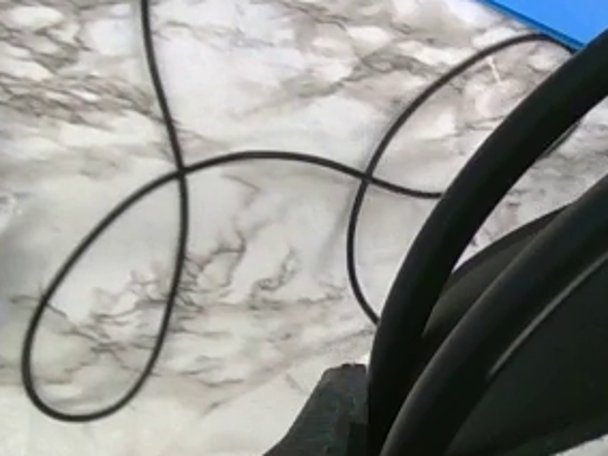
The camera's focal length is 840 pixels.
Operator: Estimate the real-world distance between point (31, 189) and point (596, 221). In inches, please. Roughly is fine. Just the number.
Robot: 14
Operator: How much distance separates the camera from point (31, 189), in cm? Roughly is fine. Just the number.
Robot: 41
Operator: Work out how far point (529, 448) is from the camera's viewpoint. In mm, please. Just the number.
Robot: 84
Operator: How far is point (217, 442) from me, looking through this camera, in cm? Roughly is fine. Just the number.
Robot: 43
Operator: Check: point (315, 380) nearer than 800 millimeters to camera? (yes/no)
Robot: Yes.
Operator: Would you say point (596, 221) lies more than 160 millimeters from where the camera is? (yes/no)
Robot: No.
